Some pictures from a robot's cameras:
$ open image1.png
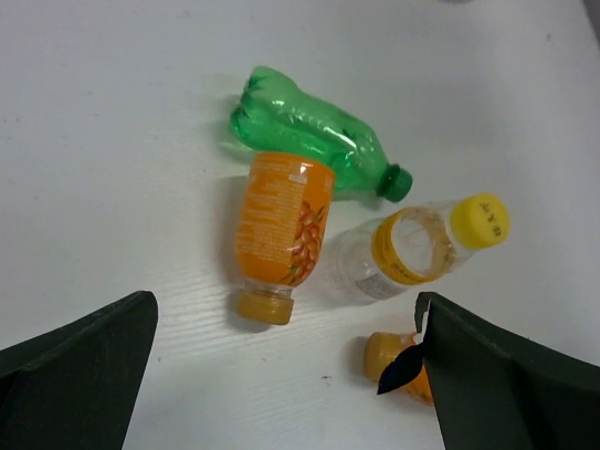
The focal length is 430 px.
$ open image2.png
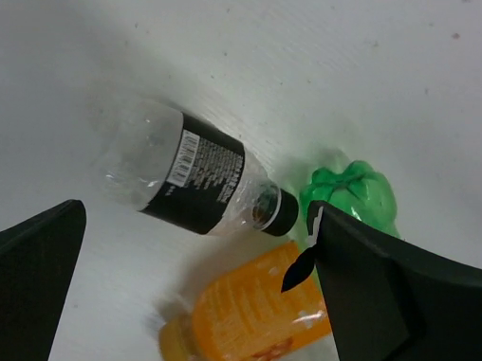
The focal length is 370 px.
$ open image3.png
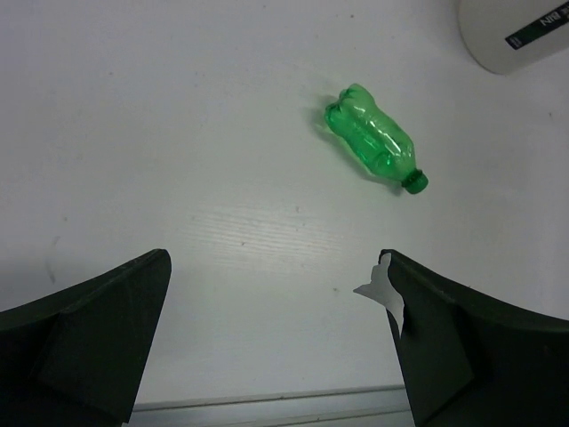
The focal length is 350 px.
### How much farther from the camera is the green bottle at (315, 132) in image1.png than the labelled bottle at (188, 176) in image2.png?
0.134 metres

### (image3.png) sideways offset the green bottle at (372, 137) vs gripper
right 0.109 metres

